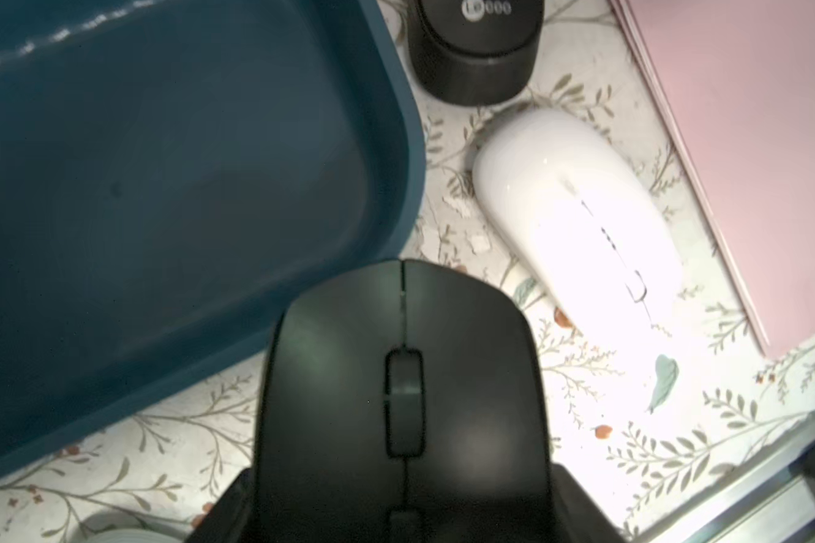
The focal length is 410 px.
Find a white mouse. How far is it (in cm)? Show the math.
Position in the image: (566, 203)
Opposite edges: (504, 126), (661, 319)
Size in the image = √((661 - 504)² + (319 - 126)²) = 249 px
Actual size ≈ 10.7 cm
Depth = focal length · actual size / size in the image = 410 · 10.7 / 249 = 17.6 cm
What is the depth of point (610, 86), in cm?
20.4
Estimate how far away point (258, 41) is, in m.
0.188
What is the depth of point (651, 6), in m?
0.191
